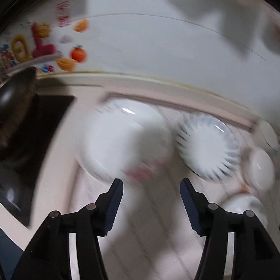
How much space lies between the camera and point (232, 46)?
19.5 centimetres

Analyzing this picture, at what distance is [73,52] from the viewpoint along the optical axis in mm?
296

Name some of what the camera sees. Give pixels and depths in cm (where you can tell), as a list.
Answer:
- colourful sticker [35,47]
- small bowl [259,168]
- ribbed plate [208,148]: 32.6 cm
- dark pan [10,97]
- large white plate [118,142]: 33.1 cm

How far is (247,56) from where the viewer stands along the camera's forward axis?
0.196m

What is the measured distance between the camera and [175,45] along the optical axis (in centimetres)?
24.7

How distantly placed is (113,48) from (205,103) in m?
0.323

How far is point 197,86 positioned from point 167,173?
0.257 metres

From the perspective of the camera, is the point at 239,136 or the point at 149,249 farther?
the point at 239,136

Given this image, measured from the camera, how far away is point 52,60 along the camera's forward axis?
31.6cm

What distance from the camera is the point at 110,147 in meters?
0.326

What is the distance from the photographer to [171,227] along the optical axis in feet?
0.807

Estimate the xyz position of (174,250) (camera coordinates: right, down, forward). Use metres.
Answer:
(0.072, 0.248, 0.213)

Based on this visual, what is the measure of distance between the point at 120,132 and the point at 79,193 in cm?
18.4

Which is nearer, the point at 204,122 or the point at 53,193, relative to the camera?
the point at 53,193

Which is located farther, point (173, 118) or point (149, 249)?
point (173, 118)

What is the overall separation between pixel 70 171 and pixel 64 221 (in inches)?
10.42

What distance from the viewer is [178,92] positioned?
1.222 feet

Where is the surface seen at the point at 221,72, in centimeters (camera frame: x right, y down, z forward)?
(21.2, -18.4, 26.9)
